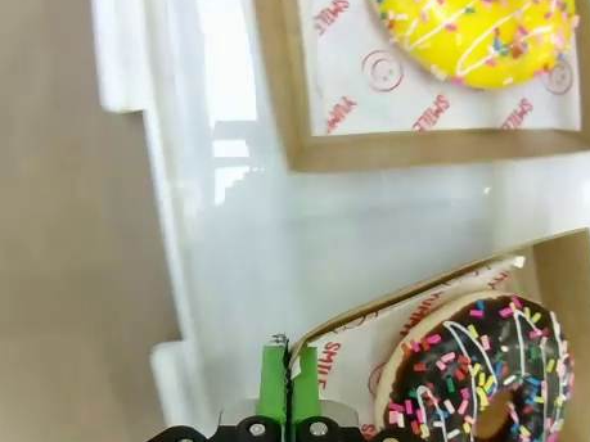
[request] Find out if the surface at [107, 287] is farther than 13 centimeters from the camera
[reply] yes
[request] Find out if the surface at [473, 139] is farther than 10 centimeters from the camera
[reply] yes
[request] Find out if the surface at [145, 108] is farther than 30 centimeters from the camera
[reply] no
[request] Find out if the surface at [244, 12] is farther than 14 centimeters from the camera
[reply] yes
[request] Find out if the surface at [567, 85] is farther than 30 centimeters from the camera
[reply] no
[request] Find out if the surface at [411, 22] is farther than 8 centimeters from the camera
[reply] yes
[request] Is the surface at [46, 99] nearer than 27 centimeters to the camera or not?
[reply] yes
